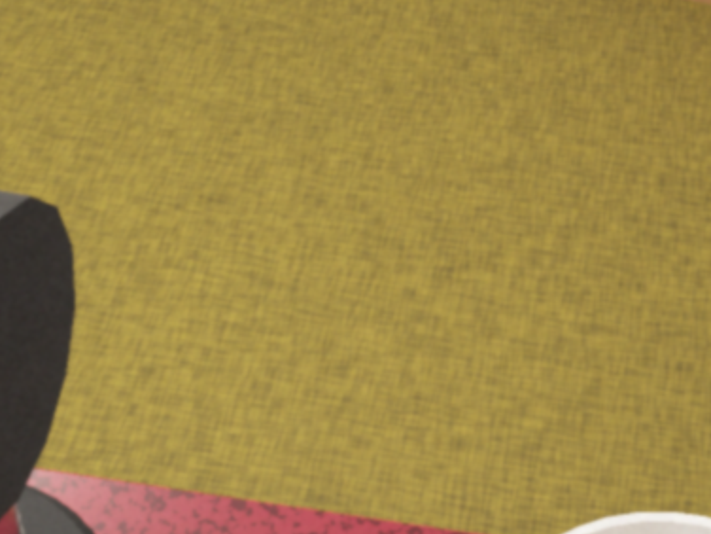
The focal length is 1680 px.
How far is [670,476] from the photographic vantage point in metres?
1.513

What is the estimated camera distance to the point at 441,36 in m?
1.965

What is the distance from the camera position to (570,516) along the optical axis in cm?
148.5

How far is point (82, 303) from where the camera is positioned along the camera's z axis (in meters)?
1.672

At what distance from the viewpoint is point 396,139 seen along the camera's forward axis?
6.030ft

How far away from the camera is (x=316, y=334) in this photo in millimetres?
1639
